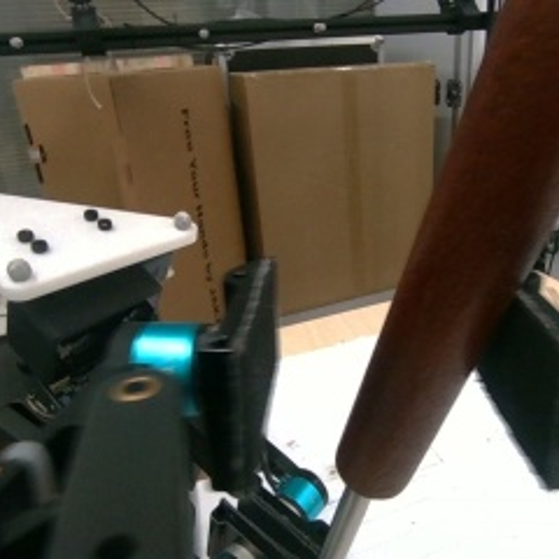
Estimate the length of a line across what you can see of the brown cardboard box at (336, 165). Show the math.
True size ≈ 89.4 cm
Endpoints: (331, 68), (344, 298)
Size in the image = √((344 − 331)² + (298 − 68)²) = 230 px
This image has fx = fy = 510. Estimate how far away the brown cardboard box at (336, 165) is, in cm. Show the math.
Distance from the camera = focal length × true size ÷ size in the image = 510 × 89.4 ÷ 230 = 198.2 cm
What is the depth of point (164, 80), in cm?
134.3
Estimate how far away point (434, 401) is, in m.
0.087
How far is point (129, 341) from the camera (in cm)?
8.1
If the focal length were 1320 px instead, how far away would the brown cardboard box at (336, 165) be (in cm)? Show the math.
Distance from the camera = focal length × true size ÷ size in the image = 1320 × 89.4 ÷ 230 = 513.1 cm
